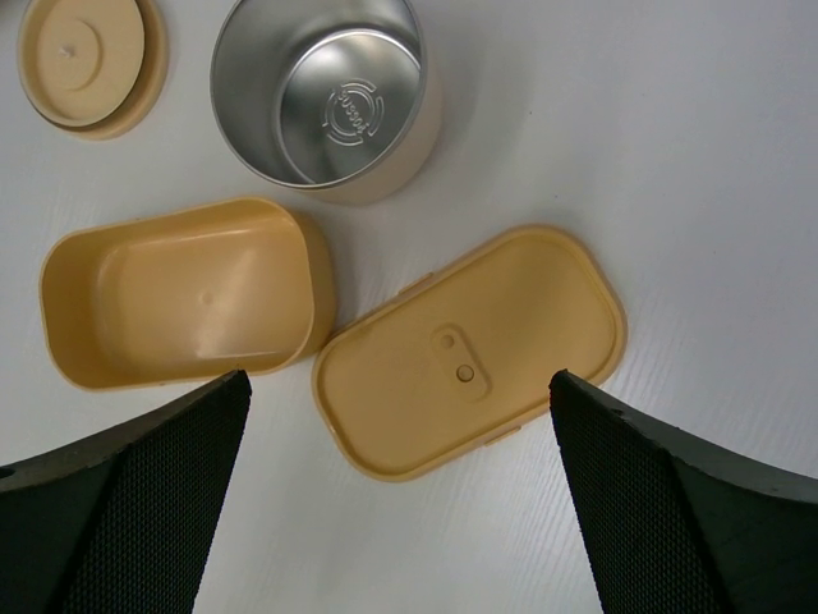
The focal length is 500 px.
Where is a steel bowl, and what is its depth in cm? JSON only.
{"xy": [327, 99], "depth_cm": 30.4}
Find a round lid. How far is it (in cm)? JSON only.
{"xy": [81, 51], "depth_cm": 34.0}
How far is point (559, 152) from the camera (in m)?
0.28
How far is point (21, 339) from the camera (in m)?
0.37
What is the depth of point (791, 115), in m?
0.25
